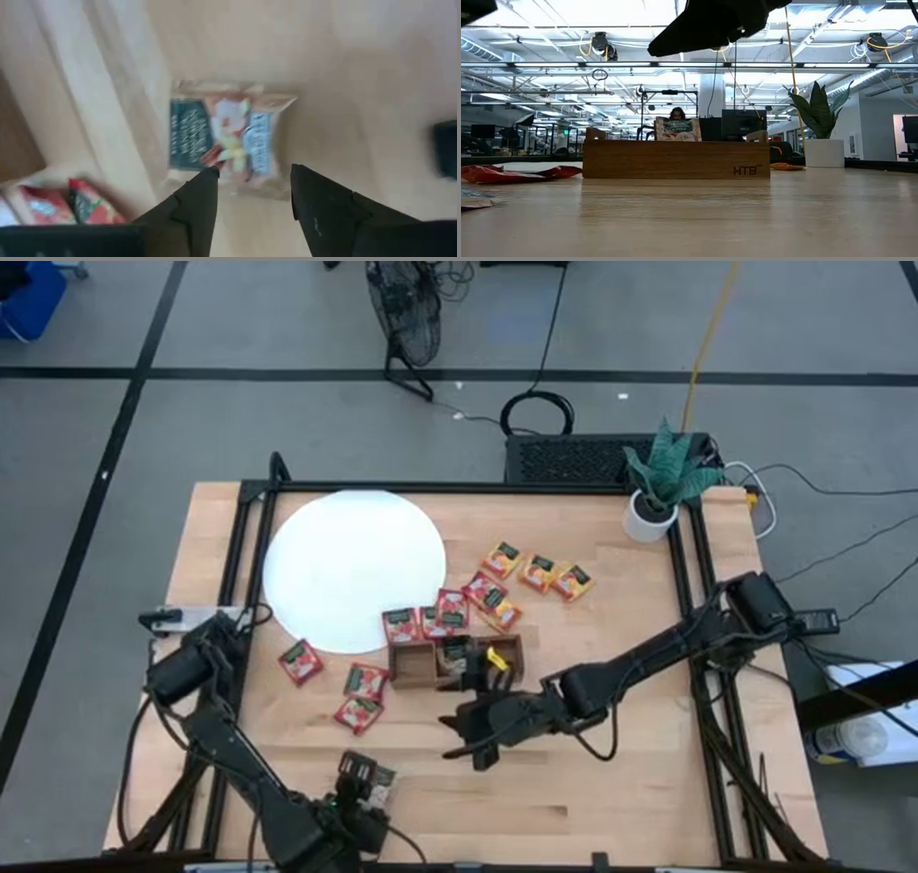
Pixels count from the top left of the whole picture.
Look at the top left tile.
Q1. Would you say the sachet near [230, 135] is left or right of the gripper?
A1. left

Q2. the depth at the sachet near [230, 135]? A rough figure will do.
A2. 0.12 metres

